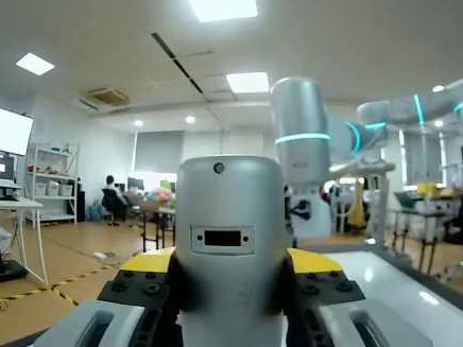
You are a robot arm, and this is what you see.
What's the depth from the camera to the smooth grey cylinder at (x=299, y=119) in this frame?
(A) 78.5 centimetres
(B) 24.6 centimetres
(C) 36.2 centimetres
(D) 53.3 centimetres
(C)
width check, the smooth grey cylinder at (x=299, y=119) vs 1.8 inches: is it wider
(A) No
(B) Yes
(B)
